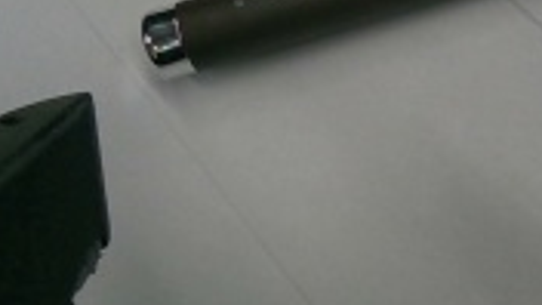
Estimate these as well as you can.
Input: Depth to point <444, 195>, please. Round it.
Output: 16 cm
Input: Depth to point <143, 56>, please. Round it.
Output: 20 cm
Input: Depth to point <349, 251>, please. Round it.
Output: 17 cm
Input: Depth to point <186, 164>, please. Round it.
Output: 18 cm
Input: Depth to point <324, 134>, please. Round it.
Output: 18 cm
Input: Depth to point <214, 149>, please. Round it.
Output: 18 cm
